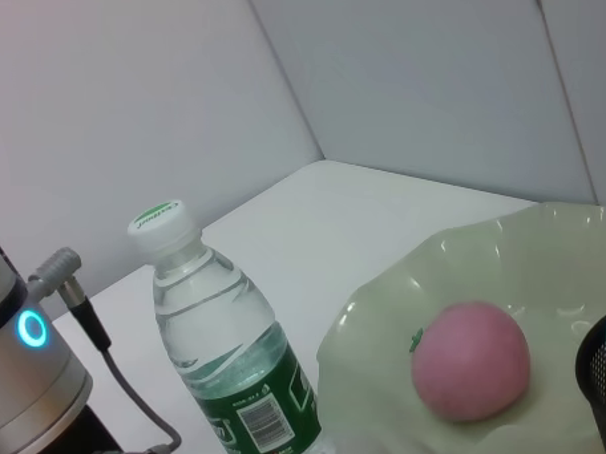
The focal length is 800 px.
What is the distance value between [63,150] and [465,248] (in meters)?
0.482

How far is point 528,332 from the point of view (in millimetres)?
489

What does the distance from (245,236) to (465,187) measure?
236mm

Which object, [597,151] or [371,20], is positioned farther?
[371,20]

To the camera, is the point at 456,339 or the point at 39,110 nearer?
the point at 456,339

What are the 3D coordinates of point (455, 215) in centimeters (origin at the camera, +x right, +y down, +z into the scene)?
(12.8, -1.0, 67.4)

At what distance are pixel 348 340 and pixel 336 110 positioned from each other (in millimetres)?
403

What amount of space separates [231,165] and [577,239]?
49.1 cm

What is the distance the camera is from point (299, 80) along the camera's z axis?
872mm

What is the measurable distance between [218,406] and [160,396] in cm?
20.4

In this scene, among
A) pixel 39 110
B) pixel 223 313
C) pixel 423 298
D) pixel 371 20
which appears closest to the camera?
pixel 223 313

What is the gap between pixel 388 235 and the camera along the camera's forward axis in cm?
69.2

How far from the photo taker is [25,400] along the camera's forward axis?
11.66 inches

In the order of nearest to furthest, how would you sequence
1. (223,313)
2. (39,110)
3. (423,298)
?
(223,313) < (423,298) < (39,110)

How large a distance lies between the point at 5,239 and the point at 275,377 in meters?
0.511

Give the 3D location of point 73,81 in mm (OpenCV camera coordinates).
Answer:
(-228, -145, 824)

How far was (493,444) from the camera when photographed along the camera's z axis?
345 millimetres

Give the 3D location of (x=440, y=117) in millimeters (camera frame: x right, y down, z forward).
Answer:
(118, -94, 690)

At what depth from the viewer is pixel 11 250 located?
84.4 cm

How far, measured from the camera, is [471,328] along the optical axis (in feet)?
1.388

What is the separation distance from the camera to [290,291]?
0.677m

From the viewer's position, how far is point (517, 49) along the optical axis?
56.7cm
